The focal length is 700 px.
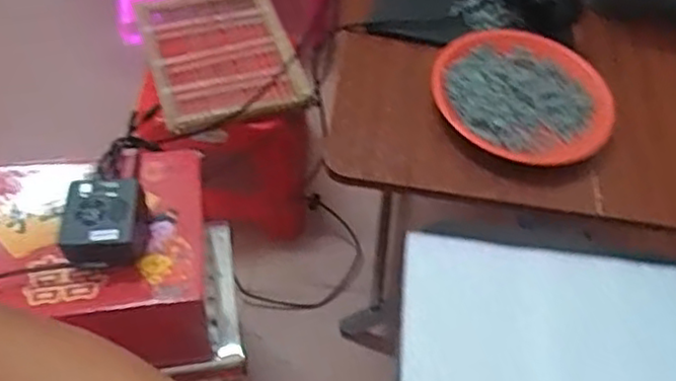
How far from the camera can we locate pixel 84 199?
2.312ft

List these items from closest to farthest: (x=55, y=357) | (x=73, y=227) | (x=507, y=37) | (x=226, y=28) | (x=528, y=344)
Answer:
1. (x=55, y=357)
2. (x=528, y=344)
3. (x=73, y=227)
4. (x=507, y=37)
5. (x=226, y=28)

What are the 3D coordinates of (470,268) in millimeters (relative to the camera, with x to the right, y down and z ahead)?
(76, 44, 401)

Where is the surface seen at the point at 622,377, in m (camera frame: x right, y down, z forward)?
(0.149, 0.098, 0.368)

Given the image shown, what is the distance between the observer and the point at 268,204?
45.56 inches

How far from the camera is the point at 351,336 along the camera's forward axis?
1.131 metres

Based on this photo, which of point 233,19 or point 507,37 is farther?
point 233,19

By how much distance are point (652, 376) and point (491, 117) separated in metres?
0.426

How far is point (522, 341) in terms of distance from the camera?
37.9cm

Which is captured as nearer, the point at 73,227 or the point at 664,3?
the point at 73,227

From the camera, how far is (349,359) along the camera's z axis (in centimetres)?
109.7

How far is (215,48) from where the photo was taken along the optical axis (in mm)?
1154

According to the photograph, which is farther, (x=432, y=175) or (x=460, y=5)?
(x=460, y=5)

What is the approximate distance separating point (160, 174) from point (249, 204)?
0.366 m

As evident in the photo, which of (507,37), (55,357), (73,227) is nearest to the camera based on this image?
(55,357)

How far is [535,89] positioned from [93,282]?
519 mm

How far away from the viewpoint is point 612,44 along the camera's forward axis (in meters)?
0.833

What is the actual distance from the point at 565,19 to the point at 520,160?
8.25 inches

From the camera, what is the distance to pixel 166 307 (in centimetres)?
70.1

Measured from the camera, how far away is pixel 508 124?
757 mm

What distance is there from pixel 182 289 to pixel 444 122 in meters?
0.319

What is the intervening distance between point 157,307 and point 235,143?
0.435 m

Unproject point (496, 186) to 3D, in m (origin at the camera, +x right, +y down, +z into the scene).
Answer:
(0.161, -0.004, 0.716)
